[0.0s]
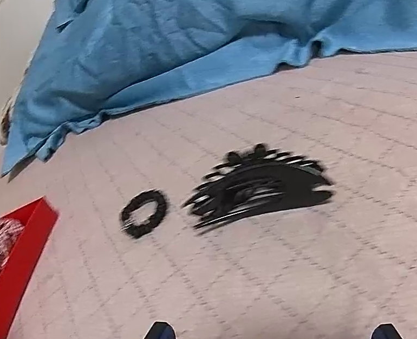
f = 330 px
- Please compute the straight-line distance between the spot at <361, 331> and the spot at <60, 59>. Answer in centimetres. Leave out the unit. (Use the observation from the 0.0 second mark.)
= 78.4
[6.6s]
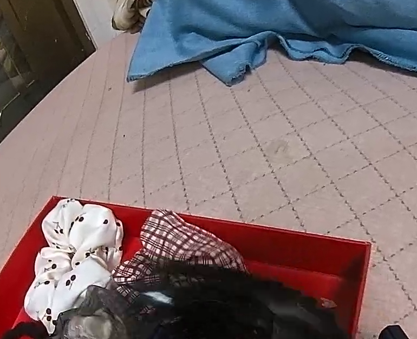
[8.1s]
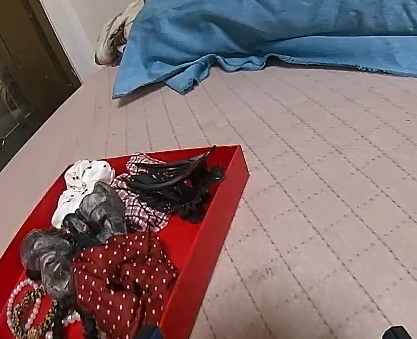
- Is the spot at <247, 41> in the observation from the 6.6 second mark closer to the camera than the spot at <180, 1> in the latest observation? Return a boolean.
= true
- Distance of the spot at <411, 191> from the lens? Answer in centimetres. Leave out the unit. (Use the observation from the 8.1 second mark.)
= 23.0
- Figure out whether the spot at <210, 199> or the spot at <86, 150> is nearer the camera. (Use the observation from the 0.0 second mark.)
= spot at <210, 199>
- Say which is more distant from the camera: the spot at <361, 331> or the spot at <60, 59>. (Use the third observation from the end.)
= spot at <60, 59>
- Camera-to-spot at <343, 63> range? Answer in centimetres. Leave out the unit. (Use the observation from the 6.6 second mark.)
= 35.1
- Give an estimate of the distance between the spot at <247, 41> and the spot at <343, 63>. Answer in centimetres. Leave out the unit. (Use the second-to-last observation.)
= 11.6
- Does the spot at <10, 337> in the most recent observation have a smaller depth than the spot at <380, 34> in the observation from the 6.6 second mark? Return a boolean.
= true
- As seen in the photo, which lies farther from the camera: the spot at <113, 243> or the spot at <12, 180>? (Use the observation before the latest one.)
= spot at <12, 180>
